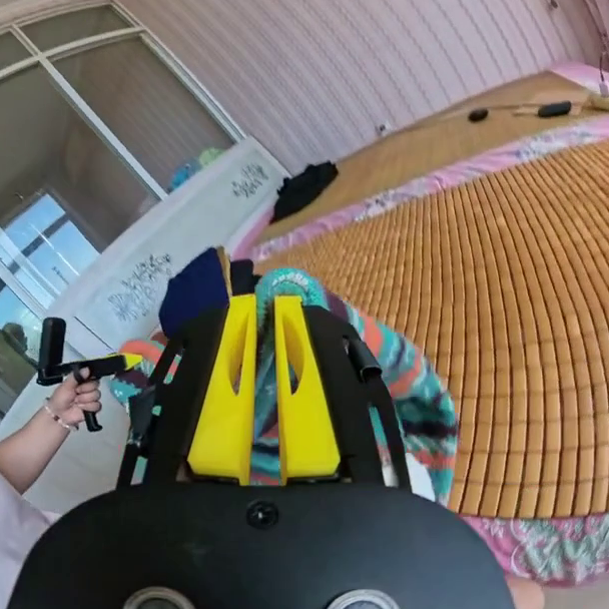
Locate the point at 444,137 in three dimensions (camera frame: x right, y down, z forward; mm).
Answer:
(646, -724, 1049)

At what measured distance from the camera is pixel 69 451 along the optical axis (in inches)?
38.64

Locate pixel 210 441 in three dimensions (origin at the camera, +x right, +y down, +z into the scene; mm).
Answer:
(-22, 34, 62)

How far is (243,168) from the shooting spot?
5.697ft

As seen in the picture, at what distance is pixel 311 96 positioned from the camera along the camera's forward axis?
1570 mm

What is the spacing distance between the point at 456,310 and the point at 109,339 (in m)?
1.286

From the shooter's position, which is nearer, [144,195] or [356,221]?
[356,221]

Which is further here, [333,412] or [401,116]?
[401,116]

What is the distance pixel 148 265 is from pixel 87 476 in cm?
117.2

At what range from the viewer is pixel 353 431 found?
68 mm

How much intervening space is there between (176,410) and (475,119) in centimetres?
148.3

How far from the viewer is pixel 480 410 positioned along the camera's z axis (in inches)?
13.50

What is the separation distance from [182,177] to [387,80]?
1469 millimetres

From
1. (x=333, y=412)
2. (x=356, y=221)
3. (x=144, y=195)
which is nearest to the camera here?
(x=333, y=412)

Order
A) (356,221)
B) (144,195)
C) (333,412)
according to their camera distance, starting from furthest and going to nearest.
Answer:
(144,195) → (356,221) → (333,412)

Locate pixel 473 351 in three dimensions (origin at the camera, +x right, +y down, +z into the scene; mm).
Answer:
(273, 75, 411)

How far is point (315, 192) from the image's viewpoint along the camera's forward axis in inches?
59.72

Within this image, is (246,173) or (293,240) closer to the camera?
(293,240)

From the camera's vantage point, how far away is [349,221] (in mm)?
1026

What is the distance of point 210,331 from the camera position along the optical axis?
9.3 centimetres

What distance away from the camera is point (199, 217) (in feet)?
4.786

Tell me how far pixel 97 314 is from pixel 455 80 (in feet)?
7.425

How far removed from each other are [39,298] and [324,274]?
1271 millimetres
